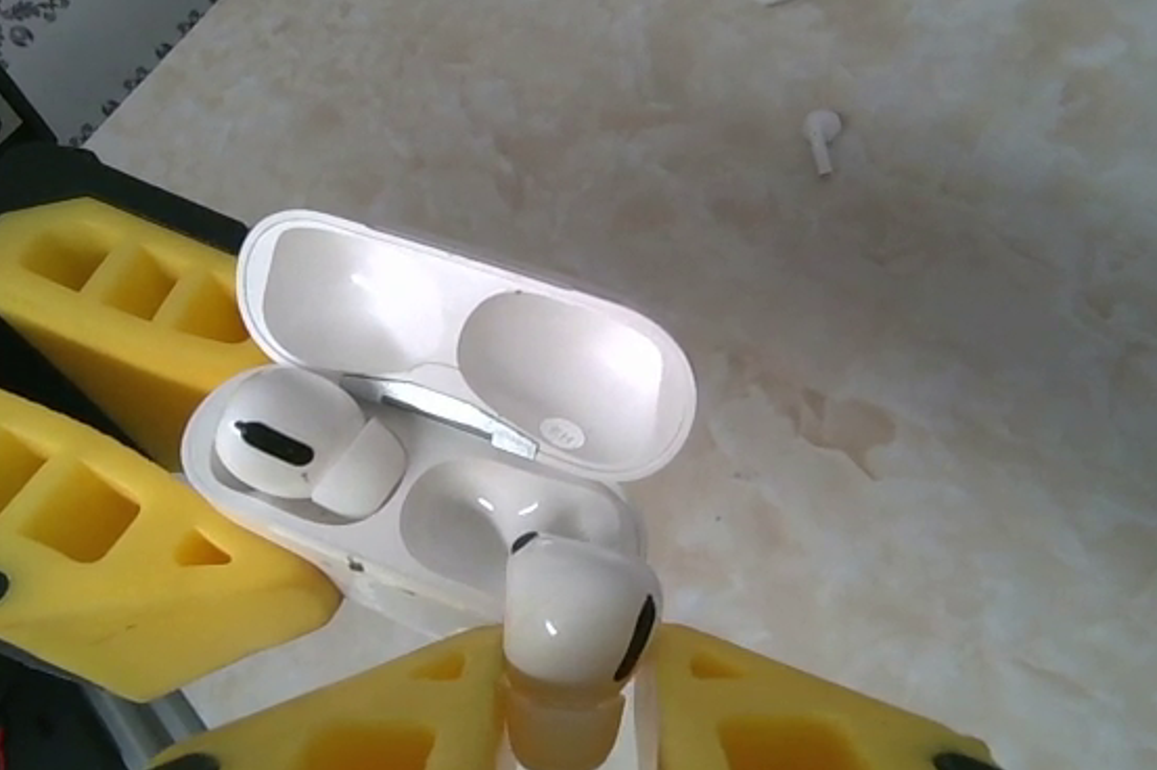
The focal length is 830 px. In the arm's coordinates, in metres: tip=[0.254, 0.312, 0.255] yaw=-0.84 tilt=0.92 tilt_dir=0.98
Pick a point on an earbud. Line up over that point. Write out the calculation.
Earbud: at (296, 436)
Where the gripper would land: (579, 667)
Error right in the image ≈ -0.027 m
Error up in the image ≈ 0.024 m
Image right, in the arm's axes = (cos(yaw), sin(yaw)) = (cos(-0.84), sin(-0.84)) = (0.667, -0.745)
Image up, in the arm's axes = (-sin(yaw), cos(yaw)) = (0.745, 0.667)
Move = error right × image right + error up × image up = -0.027 × (0.667, -0.745) + 0.024 × (0.745, 0.667) = (0.000, 0.036) m
New position = tip + move = (0.254, 0.312) + (0.000, 0.036) = (0.254, 0.348) m
Distance to move = √(0.000² + 0.036²) = 0.036 m
Lined up already (within 0.02 m)? 0.036 ≥ 0.02, so no
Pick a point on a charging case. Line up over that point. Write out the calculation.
Charging case: at (528, 394)
Where the gripper would land: (579, 667)
Error right in the image ≈ -0.003 m
Error up in the image ≈ 0.030 m
Image right, in the arm's axes = (cos(yaw), sin(yaw)) = (cos(-0.84), sin(-0.84)) = (0.667, -0.745)
Image up, in the arm's axes = (-sin(yaw), cos(yaw)) = (0.745, 0.667)
Move = error right × image right + error up × image up = -0.003 × (0.667, -0.745) + 0.030 × (0.745, 0.667) = (0.020, 0.022) m
New position = tip + move = (0.254, 0.312) + (0.020, 0.022) = (0.274, 0.334) m
Distance to move = √(0.020² + 0.022²) = 0.030 m
Lined up already (within 0.02 m)? 0.030 ≥ 0.02, so no
